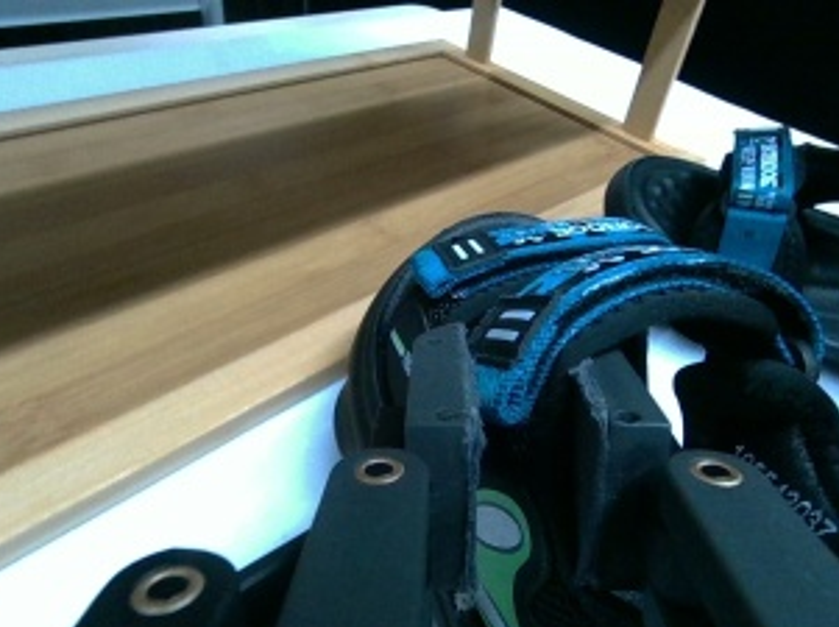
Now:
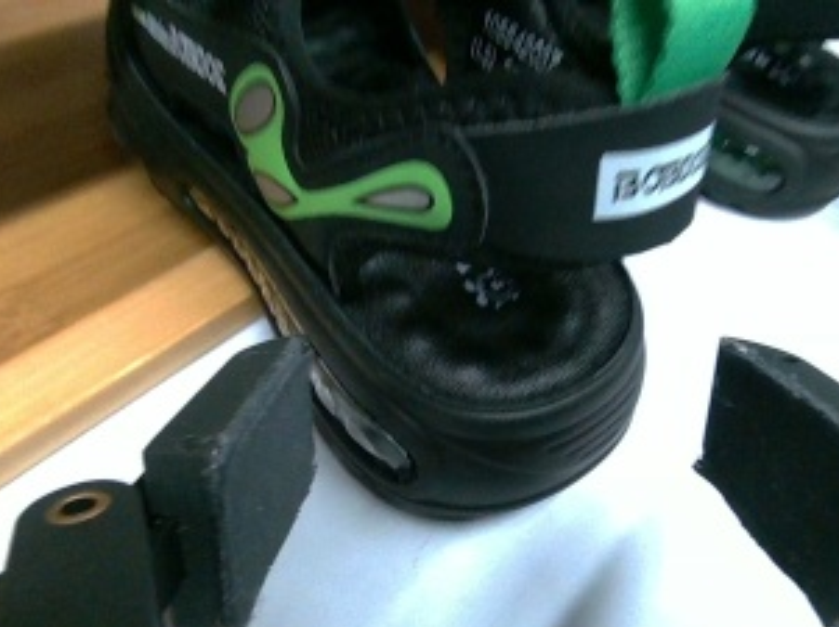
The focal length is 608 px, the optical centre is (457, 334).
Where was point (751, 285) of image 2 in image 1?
hidden
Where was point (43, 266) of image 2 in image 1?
[63, 380]
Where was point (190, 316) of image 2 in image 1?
[177, 434]
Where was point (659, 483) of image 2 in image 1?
hidden
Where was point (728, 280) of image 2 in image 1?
hidden
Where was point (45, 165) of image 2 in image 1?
[79, 292]
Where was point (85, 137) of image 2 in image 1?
[114, 269]
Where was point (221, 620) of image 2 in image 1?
on the gripper
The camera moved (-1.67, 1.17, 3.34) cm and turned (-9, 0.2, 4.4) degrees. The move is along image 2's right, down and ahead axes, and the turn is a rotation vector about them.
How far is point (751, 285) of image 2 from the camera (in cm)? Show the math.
Same point in image 1: hidden, so can't triangulate
Depth ≈ 17.9 cm
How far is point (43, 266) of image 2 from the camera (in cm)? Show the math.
Same point in image 1: (63, 380)
Lens distortion: small
Corrected for the turn = (63, 380) rotated by (9, -0.2, -4.4) degrees = (62, 315)
Disparity in y = 315 - 266 = 49 px
Pixels from centre = 315 - 334 = -19 px
Depth = (focal length * move down - pixels from centre * move ahead) / disparity = (608 * 1.17 - (-19) * 3.34) / 49 = (711.36 - (-63.46)) / 49 = 774.82 / 49 = 15.8 cm
